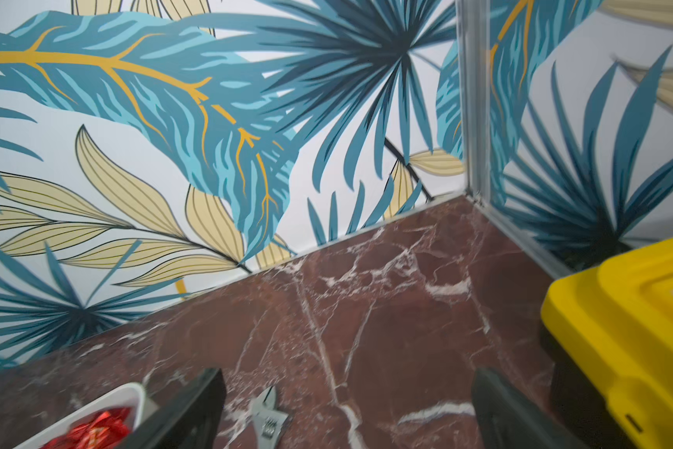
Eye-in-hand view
Question: Depth of the box seen at (113, 398) from the viewer, in cm? Leave out the unit.
Answer: 35.8

Question: Depth of the orange-handled wrench seen at (268, 421) from the viewer, in cm? Leave out the unit.
Answer: 32.0

Question: Depth of the yellow toolbox seen at (646, 324) from the viewer, in cm? Leave out the unit.
Answer: 13.9

Question: How far is the orange-handled wrench seen at (268, 421) displaced vertically from the end effector's aim, in the end effector frame, in cm? Leave out the unit. Count up as positive.
Answer: -25.0

